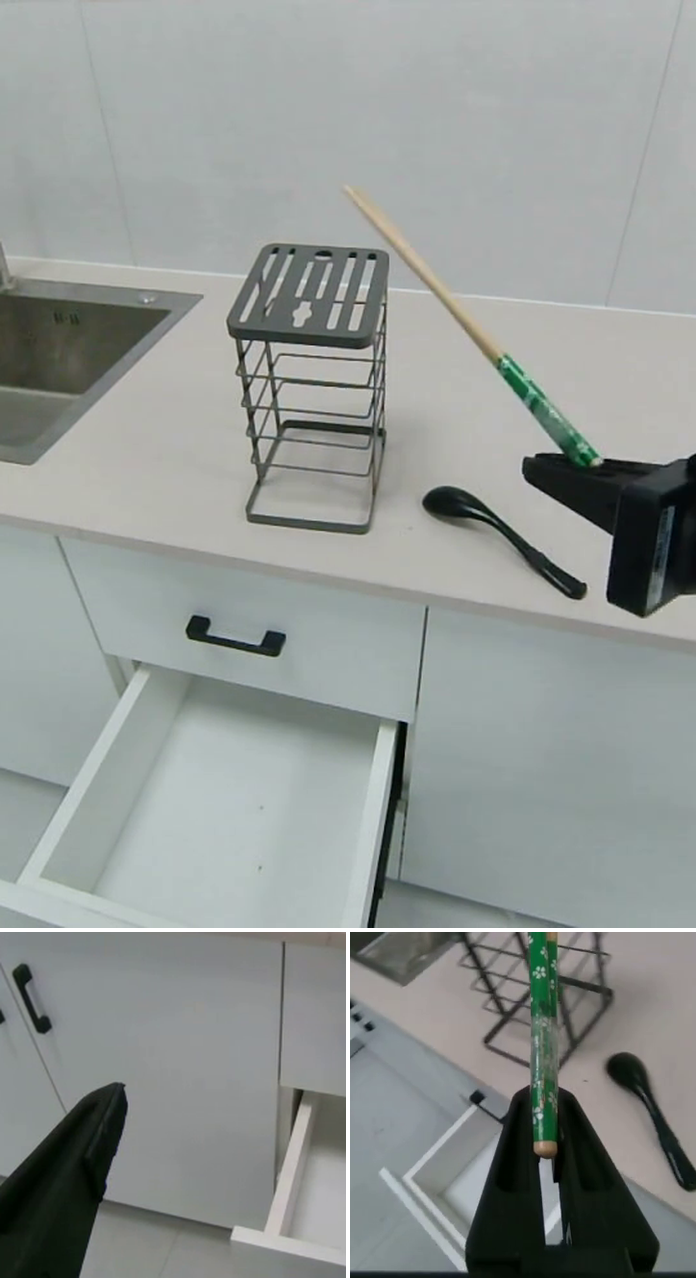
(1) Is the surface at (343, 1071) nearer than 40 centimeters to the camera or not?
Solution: no
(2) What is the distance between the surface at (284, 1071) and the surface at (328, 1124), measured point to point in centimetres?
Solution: 22.3
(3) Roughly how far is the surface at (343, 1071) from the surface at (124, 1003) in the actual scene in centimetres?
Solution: 30.2
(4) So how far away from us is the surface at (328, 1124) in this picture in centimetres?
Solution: 76.2
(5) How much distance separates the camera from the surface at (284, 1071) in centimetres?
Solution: 59.5
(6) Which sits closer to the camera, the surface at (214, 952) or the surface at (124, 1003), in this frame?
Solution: surface at (214, 952)
